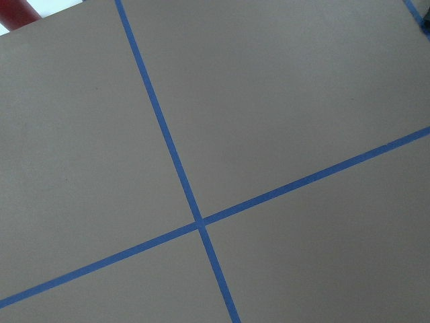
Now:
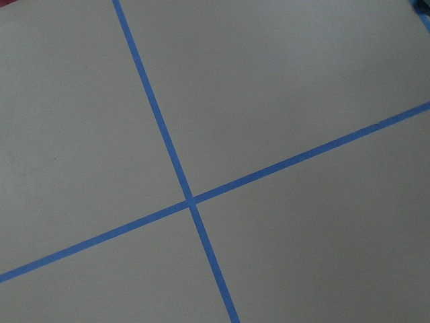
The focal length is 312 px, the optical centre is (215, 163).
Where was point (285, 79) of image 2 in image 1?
[293, 100]
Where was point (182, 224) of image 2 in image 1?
[192, 246]
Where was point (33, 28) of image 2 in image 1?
[46, 51]
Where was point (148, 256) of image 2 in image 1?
[158, 277]
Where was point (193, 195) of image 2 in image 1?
[203, 217]
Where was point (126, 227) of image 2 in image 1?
[136, 249]
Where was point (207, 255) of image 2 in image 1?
[217, 277]
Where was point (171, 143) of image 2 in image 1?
[181, 165]
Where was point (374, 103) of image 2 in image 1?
[382, 125]
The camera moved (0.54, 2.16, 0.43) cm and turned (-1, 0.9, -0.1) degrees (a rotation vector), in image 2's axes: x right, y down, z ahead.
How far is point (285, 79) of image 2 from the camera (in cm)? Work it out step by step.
Match in image 1: (293, 100)
Lens distortion: small
Without the rotation = (293, 100) rotated by (1, -0.9, 0.1) degrees = (288, 95)
Parallax in y = 95 - 79 = 16 px
Pixels from centre = 95 - 163 = -68 px
Depth = (focal length * move down - pixels from centre * move ahead) / parallax = (312 * 2.16 - (-68) * 0.43) / 16 = (673.92 - (-29.24)) / 16 = 703.16 / 16 = 43.9 cm
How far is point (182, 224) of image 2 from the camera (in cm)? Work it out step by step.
Match in image 1: (192, 246)
Lens distortion: small
Without the rotation = (192, 246) rotated by (1, -0.9, 0.1) degrees = (187, 240)
Parallax in y = 240 - 224 = 16 px
Pixels from centre = 240 - 163 = 77 px
Depth = (focal length * move down - pixels from centre * move ahead) / parallax = (312 * 2.16 - 77 * 0.43) / 16 = (673.92 - 33.11) / 16 = 640.81 / 16 = 40.1 cm
